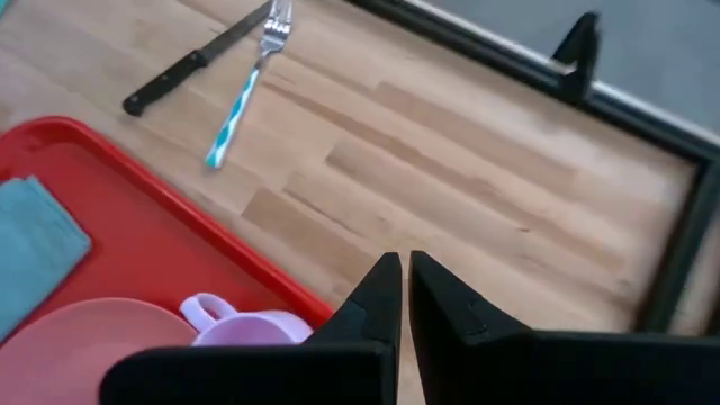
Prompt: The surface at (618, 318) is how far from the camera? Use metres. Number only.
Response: 0.338

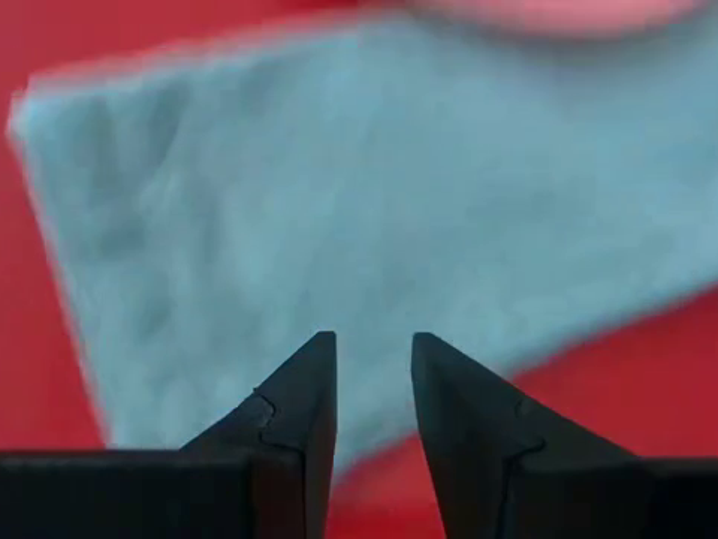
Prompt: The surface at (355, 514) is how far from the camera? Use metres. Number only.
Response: 0.142

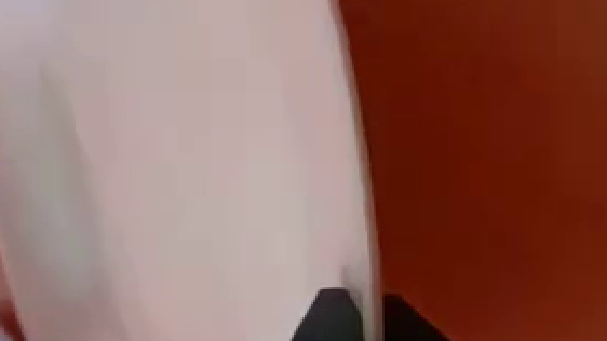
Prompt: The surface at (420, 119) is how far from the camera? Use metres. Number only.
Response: 0.193

